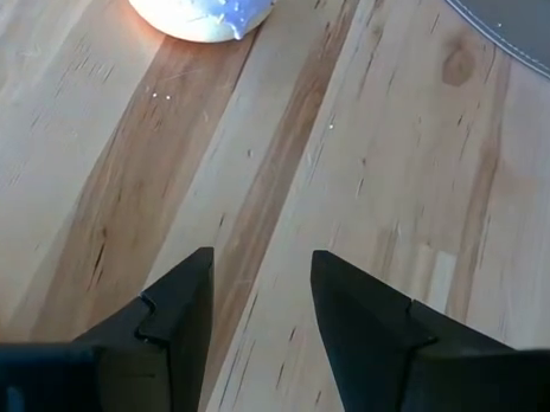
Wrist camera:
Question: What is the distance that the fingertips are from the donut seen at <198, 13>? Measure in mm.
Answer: ~136 mm

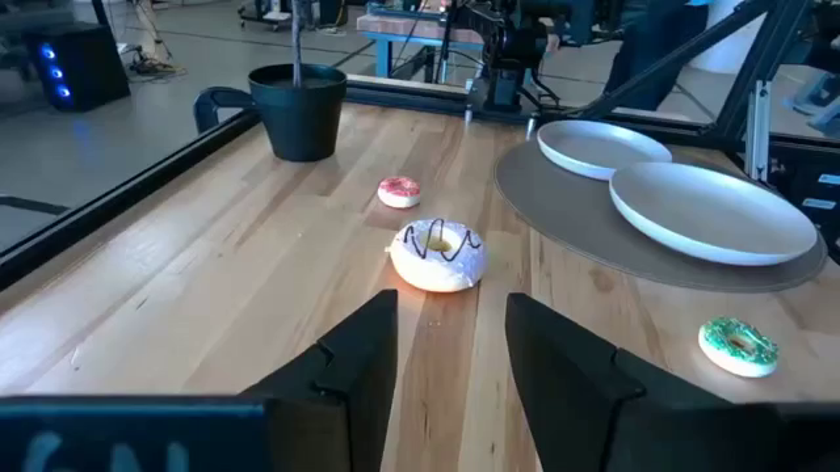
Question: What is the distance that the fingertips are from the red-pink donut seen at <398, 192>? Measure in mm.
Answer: ~390 mm

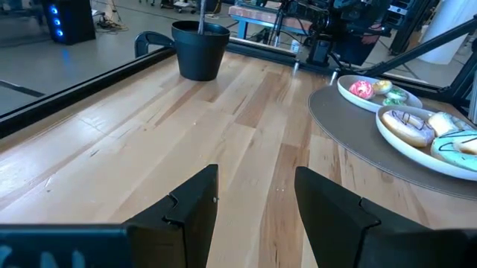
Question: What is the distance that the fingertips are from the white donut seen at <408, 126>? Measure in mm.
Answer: ~398 mm

